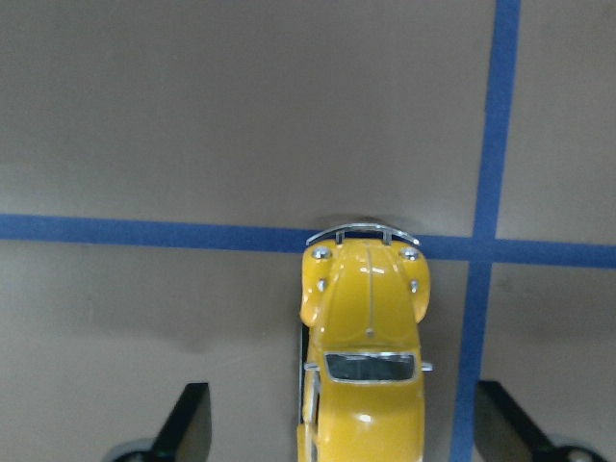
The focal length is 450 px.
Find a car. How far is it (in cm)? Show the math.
Location: (364, 269)
Endpoints: (307, 341), (418, 345)
Size in the image = sqrt((418 - 307)^2 + (345 - 341)^2) = 111 px
Real size ≈ 4.0 cm
Depth = focal length * real size / size in the image = 450 * 4.0 / 111 = 16.2 cm
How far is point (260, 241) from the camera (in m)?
0.18
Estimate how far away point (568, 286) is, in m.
0.19
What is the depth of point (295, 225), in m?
0.18
